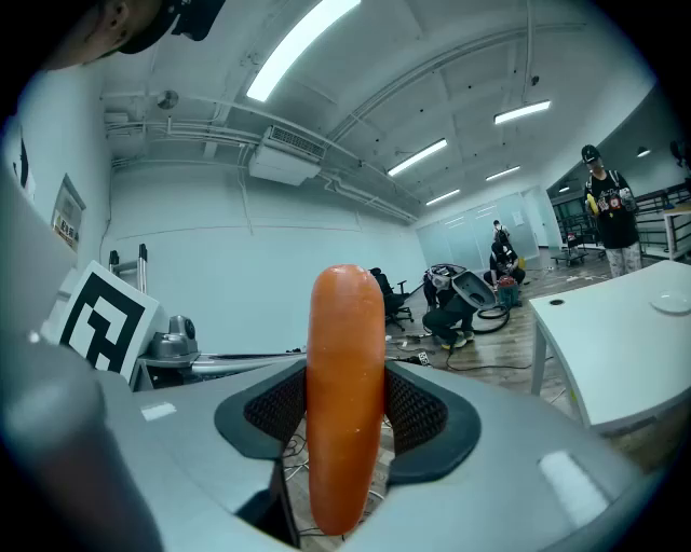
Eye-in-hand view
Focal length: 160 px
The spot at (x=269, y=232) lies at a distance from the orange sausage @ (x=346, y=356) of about 2.4 metres.
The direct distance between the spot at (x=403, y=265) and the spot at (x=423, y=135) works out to 3.3 metres.
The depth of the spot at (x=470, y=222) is 4.3 metres.
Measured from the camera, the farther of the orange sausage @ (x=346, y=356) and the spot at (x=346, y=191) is the spot at (x=346, y=191).
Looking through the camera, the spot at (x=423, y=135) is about 2.4 metres away.
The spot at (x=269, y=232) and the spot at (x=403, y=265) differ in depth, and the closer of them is the spot at (x=269, y=232).
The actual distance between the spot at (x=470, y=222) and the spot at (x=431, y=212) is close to 1.3 metres.
